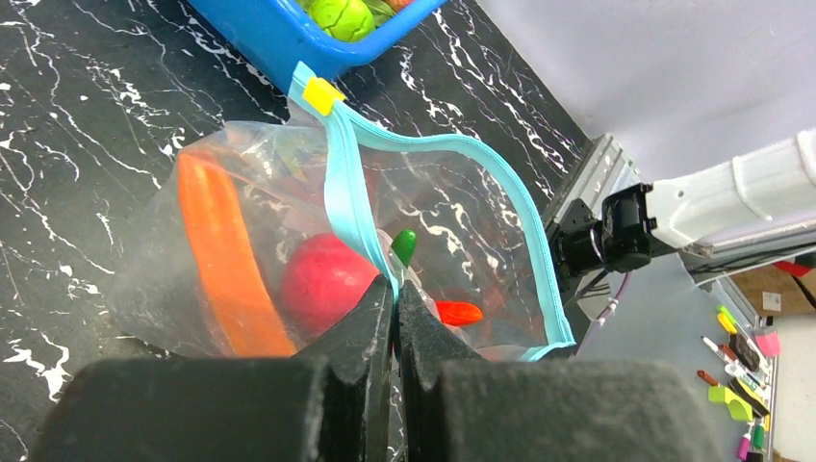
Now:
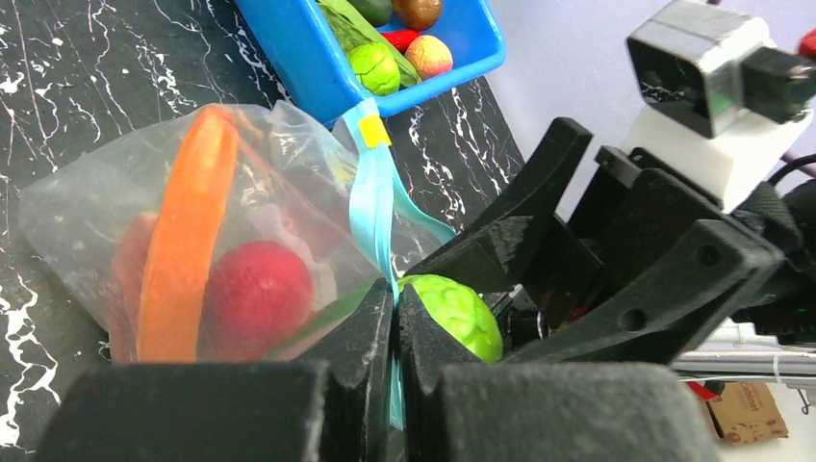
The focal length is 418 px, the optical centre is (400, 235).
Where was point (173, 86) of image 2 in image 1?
[138, 99]
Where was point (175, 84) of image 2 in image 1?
[140, 96]
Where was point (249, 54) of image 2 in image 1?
[208, 42]
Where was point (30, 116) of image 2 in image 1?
[3, 173]
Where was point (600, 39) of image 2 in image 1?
out of view
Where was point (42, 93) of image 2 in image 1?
[7, 145]
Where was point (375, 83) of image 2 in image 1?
[348, 32]
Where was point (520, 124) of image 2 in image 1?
[520, 34]
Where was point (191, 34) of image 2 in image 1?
[140, 38]
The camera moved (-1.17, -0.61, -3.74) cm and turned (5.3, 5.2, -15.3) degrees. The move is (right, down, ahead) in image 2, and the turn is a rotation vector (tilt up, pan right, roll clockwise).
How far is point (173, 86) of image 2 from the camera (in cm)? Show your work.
In image 1: (138, 99)
Lens distortion: small
With the camera's turn undone = (138, 99) rotated by (-5.3, -5.2, 15.3) degrees = (135, 63)
Parallax in x = 135 − 173 = -38 px
Pixels from centre = 135 − 400 = -265 px
Depth = (focal length × move right − pixels from centre × move ahead) / parallax = (418 × (-1.17) − (-265) × (-3.74)) / (-38) = (-489.06 − 991.1) / (-38) = -1480.16 / (-38) = 39.0 cm
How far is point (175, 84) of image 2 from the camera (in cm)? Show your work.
In image 1: (140, 96)
Lens distortion: small
With the camera's turn undone = (140, 96) rotated by (-5.3, -5.2, 15.3) degrees = (138, 61)
Parallax in x = 138 − 175 = -37 px
Pixels from centre = 138 − 400 = -262 px
Depth = (focal length × move right − pixels from centre × move ahead) / parallax = (418 × (-1.17) − (-262) × (-3.74)) / (-37) = (-489.06 − 979.88) / (-37) = -1468.94 / (-37) = 39.7 cm
